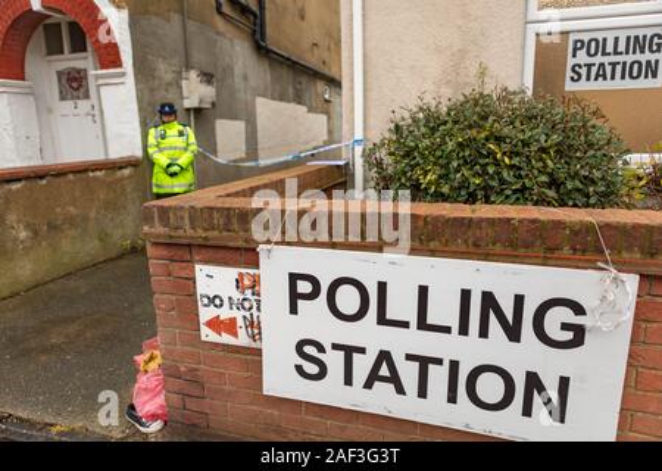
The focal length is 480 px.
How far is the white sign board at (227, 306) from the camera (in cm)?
217.4
